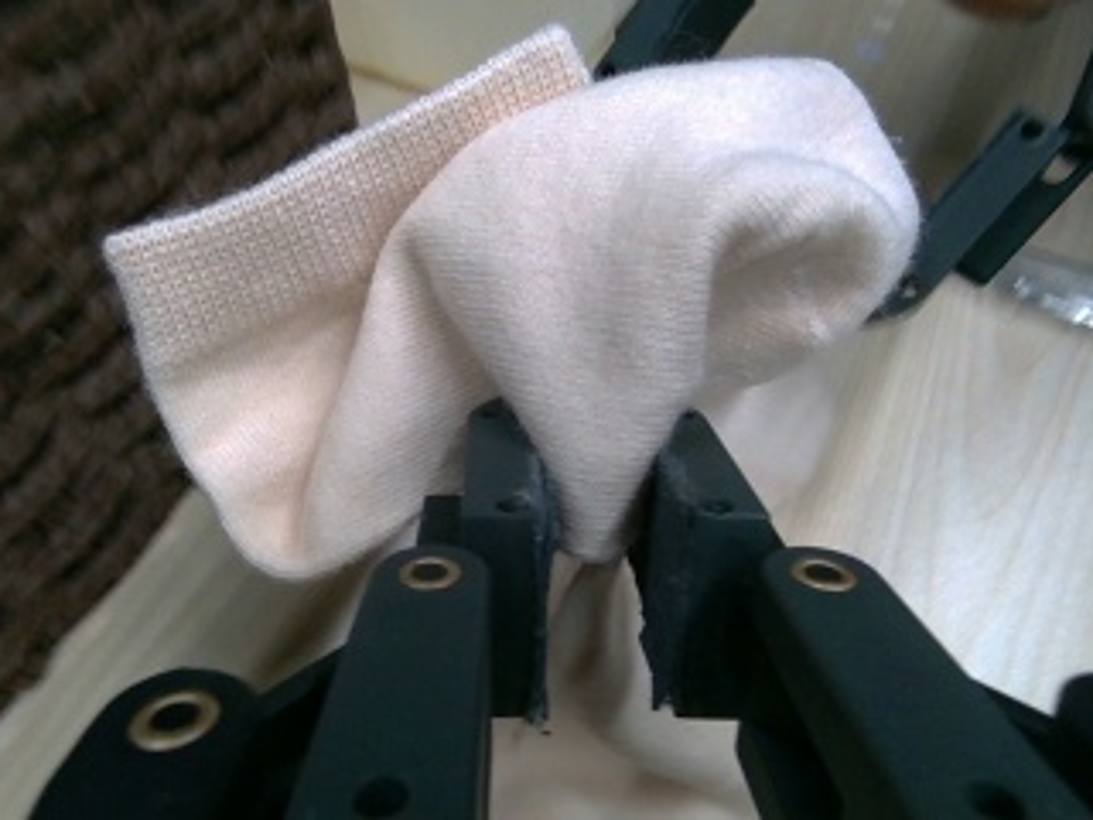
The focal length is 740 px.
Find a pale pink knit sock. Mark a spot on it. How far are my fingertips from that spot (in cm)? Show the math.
Where the fingertips would meet: at (579, 459), depth ≈ 11.4 cm
Pale pink knit sock: at (544, 292), depth ≈ 8.6 cm
Forward = object depth - fingertip depth = 8.6 - 11.4 = -2.8 cm
Right of the fingertips ≈ -0.6 cm
Down from the fingertips ≈ -2.1 cm
Total distance = √(forward² + right² + down²) = √((-2.8)² + (-0.6)² + (-2.1)²) = 3.6 cm
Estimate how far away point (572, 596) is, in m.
0.159
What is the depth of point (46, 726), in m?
0.147
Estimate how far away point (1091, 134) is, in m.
0.109
